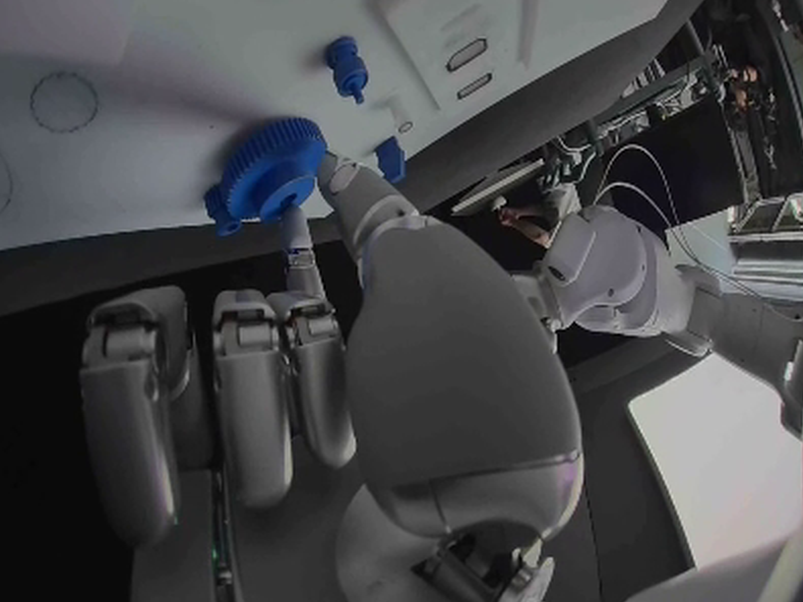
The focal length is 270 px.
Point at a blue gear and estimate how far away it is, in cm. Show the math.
Position in the image: (273, 171)
Opposite edges: (223, 202), (323, 138)
Size in pixels = sqrt((323 - 223)^2 + (202 - 138)^2) = 119 px
Physical size: about 5.6 cm
Distance = focal length * physical size / size in pixels = 270 * 5.6 / 119 = 12.7 cm
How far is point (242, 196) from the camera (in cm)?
12.8
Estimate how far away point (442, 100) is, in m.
0.150
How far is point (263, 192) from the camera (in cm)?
12.8
